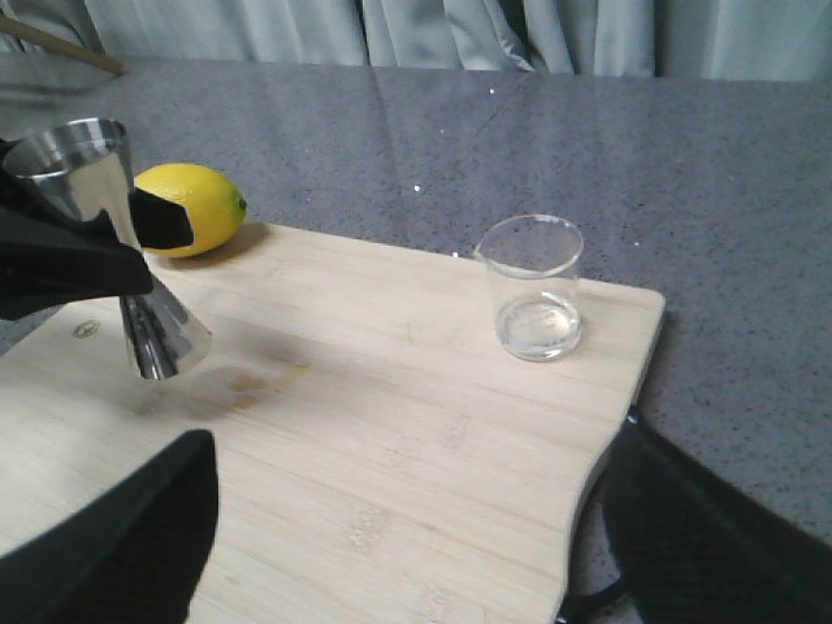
Prompt: Making a collage where they overlap and the real depth order is kept, which of the lemon @ (209, 195) or the shiny jigger @ (87, 182) goes in front?
Response: the shiny jigger

Prompt: In a depth map where nearer surfaces are rendered brighter, which of the lemon @ (209, 195) or the shiny jigger @ (87, 182) would appear brighter?
Response: the shiny jigger

Prompt: Which half of the photo would a careless crop have to discard to lose the shiny jigger @ (87, 182), left or right?
Response: left

Prompt: If the image were mistakenly rotated 180 degrees, which side of centre would the lemon @ (209, 195) land on, right or left?
Response: right

Prompt: Left or right: which direction should I push the lemon @ (209, 195) to close its gap with the photo's centre line?
Response: right

